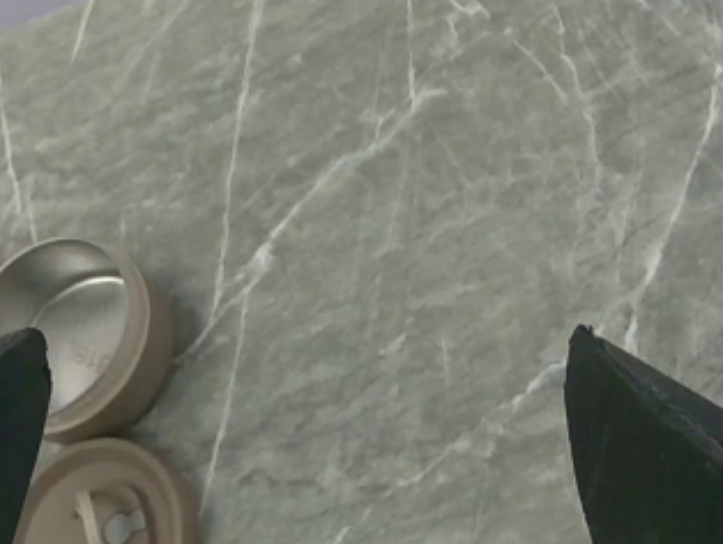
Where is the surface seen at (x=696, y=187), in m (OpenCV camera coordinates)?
(0.177, -0.045, 0.482)

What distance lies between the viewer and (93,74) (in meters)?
0.65

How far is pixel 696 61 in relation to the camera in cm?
51.2

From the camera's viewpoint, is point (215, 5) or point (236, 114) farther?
point (215, 5)

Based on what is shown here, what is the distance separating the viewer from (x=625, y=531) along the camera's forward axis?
0.391 feet

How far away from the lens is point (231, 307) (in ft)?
1.76

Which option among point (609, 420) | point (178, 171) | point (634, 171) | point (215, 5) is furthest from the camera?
point (215, 5)

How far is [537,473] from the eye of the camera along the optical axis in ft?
1.47

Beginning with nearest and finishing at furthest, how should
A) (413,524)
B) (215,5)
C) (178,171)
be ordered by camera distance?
(413,524) < (178,171) < (215,5)

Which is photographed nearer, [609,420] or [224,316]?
[609,420]

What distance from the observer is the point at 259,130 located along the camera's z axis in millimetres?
585

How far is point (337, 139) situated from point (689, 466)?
480 mm

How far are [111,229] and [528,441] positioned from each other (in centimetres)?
30.2

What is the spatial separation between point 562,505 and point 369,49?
0.31 m

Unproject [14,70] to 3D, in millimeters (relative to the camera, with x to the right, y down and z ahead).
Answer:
(-266, -155, 680)

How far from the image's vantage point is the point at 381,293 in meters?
0.51

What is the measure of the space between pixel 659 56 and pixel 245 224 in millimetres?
264

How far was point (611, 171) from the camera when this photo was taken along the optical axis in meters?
0.50

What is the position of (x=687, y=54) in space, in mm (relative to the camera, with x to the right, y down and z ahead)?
(185, -124, 515)

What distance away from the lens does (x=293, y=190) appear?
1.829ft

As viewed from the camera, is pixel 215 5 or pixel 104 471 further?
pixel 215 5

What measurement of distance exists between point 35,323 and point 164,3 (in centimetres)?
25.9

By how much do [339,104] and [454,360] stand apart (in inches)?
7.43
